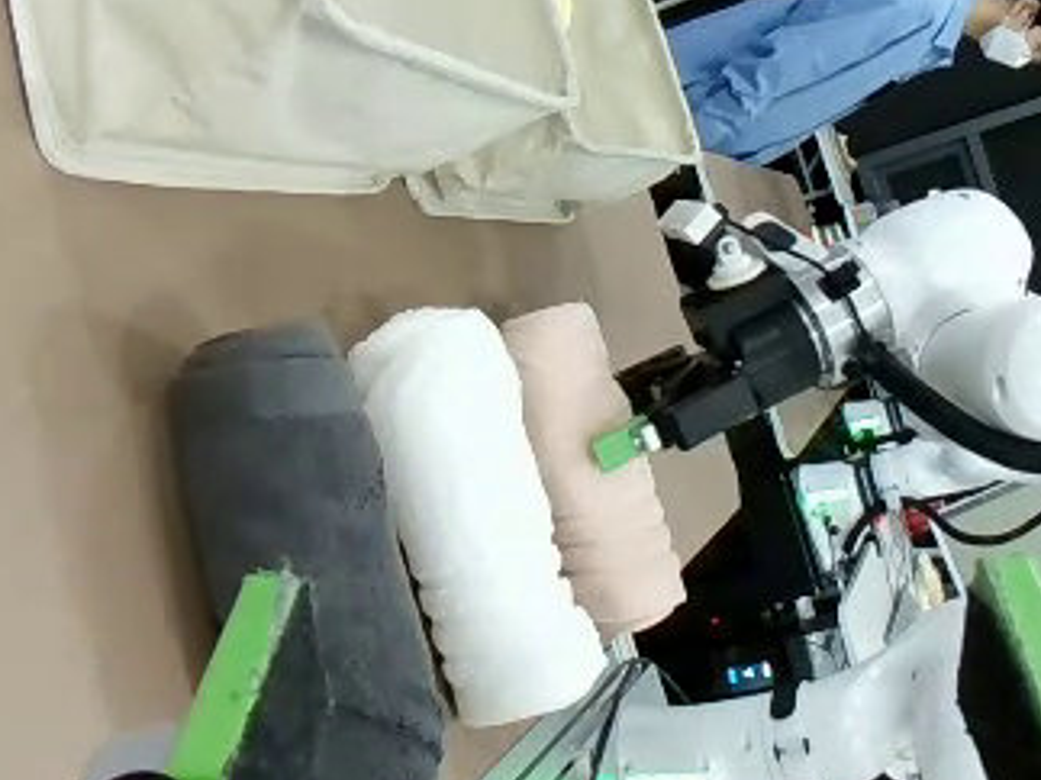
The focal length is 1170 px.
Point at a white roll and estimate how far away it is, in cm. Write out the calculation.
Position in the image: (439, 381)
Edges: (414, 310), (538, 714)
Apparent span = sqrt((538 - 414)^2 + (714 - 310)^2) = 423 px
Actual span: about 20.7 cm
Distance from the camera = focal length * actual span / apparent span = 1170 * 20.7 / 423 = 57.3 cm
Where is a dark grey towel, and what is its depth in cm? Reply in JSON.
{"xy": [282, 478], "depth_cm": 40.5}
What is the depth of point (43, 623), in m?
0.345
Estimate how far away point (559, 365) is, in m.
0.717
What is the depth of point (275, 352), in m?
0.420
